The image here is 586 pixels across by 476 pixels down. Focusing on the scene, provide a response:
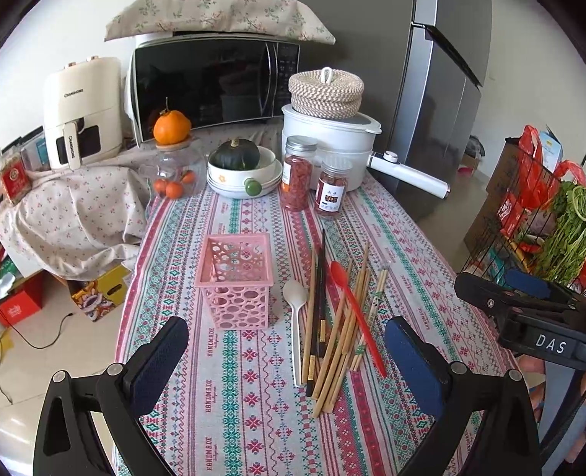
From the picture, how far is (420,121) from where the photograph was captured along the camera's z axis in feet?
1.775

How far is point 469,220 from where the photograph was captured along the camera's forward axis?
4.097 ft

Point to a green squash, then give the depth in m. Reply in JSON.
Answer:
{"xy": [236, 155], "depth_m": 0.450}

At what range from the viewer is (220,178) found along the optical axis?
45.3 centimetres

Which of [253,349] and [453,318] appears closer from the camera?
[253,349]

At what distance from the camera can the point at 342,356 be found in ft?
0.839

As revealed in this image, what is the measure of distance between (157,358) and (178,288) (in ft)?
0.892

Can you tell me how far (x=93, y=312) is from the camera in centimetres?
49.0

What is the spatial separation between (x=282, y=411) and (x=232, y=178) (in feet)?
1.324

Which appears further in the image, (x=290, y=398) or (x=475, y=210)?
(x=475, y=210)

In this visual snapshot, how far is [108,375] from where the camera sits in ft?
0.168

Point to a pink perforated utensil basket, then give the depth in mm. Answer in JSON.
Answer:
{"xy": [236, 284], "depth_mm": 212}

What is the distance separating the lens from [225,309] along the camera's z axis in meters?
0.242

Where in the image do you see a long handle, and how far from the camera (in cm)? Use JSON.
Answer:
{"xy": [413, 175], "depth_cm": 48.2}

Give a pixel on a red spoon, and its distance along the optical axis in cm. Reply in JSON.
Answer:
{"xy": [358, 318], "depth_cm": 29.1}

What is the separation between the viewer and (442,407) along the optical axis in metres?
0.049

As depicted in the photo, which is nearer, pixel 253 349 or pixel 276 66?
pixel 253 349

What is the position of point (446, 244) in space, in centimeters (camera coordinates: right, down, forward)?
(78.1, 2.0, 101.0)

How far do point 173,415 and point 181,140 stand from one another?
0.478m

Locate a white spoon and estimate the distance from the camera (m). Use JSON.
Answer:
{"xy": [295, 322], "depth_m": 0.292}

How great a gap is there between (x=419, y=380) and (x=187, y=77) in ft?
2.064

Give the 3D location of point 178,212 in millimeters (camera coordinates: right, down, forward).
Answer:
(-236, -55, 442)
